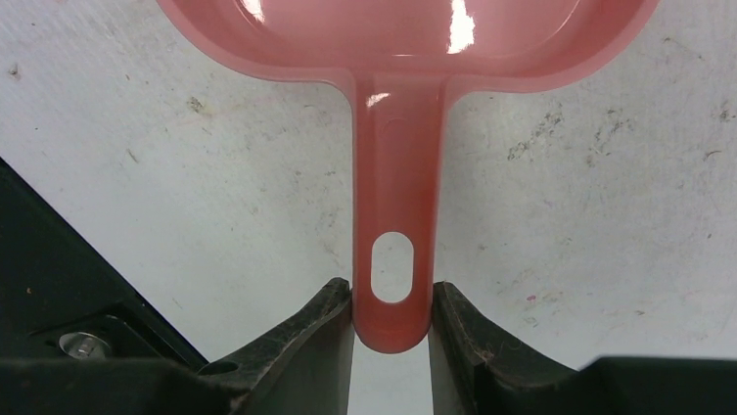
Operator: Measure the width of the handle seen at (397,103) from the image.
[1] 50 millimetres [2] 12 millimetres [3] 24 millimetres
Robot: [3] 24 millimetres
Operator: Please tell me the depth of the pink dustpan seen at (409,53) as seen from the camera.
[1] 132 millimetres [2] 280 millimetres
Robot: [1] 132 millimetres
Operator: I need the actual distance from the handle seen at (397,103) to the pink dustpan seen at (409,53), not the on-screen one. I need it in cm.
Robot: 2.9 centimetres.
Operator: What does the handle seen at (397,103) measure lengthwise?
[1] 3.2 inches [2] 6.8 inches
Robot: [1] 3.2 inches
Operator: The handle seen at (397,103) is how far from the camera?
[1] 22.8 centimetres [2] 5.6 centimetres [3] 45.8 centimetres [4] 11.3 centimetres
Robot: [4] 11.3 centimetres
